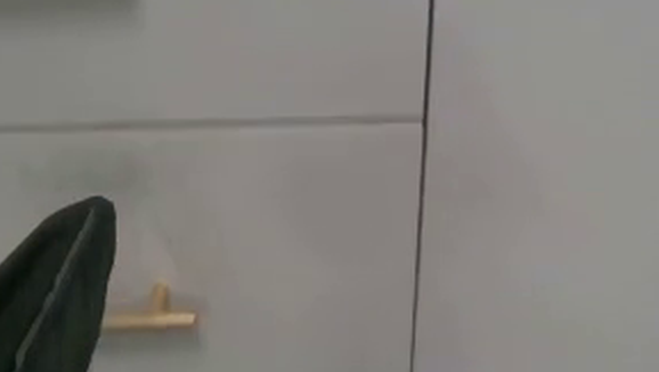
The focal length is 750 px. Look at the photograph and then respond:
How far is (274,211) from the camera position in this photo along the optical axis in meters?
0.401

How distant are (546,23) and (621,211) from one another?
13.0 centimetres

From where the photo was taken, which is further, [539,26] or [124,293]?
[124,293]

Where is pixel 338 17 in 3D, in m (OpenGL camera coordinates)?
(0.004, 0.073, -0.330)

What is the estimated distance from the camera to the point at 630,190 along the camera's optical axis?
1.302ft

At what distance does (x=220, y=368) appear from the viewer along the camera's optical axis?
48.5cm

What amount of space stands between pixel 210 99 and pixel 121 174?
0.221 feet

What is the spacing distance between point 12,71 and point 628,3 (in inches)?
10.92

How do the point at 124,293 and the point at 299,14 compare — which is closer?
the point at 299,14

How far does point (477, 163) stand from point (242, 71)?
0.128 metres

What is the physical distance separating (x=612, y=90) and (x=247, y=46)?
0.174 meters

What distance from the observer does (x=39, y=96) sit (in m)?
0.353

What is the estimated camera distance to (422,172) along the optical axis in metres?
0.389

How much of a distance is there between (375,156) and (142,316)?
167mm

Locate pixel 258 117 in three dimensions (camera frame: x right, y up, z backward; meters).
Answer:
(-0.034, 0.033, -0.363)

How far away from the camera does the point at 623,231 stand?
0.416 m

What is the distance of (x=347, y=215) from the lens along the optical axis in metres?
0.403

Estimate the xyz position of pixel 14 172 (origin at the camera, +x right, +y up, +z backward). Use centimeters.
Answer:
(-16.0, 0.7, -38.1)

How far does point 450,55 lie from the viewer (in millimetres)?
343

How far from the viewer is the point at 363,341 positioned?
0.470m
